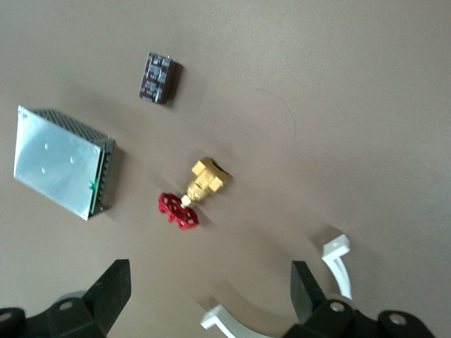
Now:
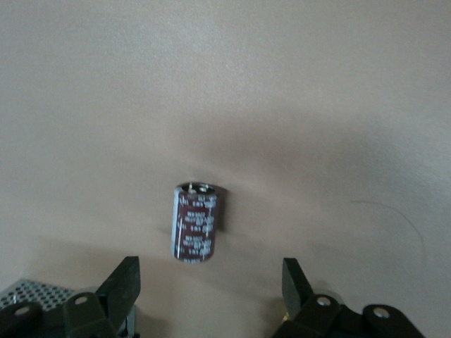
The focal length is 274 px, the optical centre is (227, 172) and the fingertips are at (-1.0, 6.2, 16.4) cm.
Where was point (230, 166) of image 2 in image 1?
[188, 49]
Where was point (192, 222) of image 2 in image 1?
[151, 71]
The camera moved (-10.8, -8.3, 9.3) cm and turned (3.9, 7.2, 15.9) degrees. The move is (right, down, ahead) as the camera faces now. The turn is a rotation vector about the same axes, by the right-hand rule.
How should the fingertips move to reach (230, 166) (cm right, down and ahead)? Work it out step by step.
In image 1: (188, 49)
Lens distortion: small
Without the rotation = (188, 49) rotated by (-3.9, -7.2, -15.9) degrees = (124, 87)
Parallax in x = 124 - 230 = -106 px
Pixels from centre = 124 - 227 = -103 px
Depth = (focal length × move right - pixels from centre × move ahead) / parallax = (274 × (-10.8) - (-103) × 9.3) / (-106) = (-2959.2 - (-957.9)) / (-106) = -2001.3 / (-106) = 18.9 cm
Right of the camera = (x - centre x) × depth / focal length = (230 - 227) × 18.9 / 274 = 0.2 cm
Down from the camera = (y - centre y) × depth / focal length = (166 - 172) × 18.9 / 274 = -0.4 cm
From the fingertips = (right, down, depth) - fingertips = (0.2, -0.4, 18.9) - (-1.0, 6.2, 16.4) = (1.2, -6.6, 2.5) cm
Between the fingers? no
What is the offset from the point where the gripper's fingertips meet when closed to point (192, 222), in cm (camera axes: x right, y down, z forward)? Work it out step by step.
In image 1: (151, 71)
Lens distortion: small
Without the rotation = (151, 71) rotated by (-3.9, -7.2, -15.9) degrees = (91, 117)
Parallax in y = 117 - 222 = -105 px
Pixels from centre = 117 - 172 = -55 px
Depth = (focal length × move down - pixels from centre × move ahead) / parallax = (274 × (-8.3) - (-55) × 9.3) / (-105) = (-2274.2 - (-511.5)) / (-105) = -1762.7 / (-105) = 16.8 cm
Right of the camera = (x - centre x) × depth / focal length = (192 - 227) × 16.8 / 274 = -2.1 cm
Down from the camera = (y - centre y) × depth / focal length = (222 - 172) × 16.8 / 274 = 3.1 cm
From the fingertips = (right, down, depth) - fingertips = (-2.1, 3.1, 16.8) - (-1.0, 6.2, 16.4) = (-1.1, -3.1, 0.4) cm
Between the fingers? no
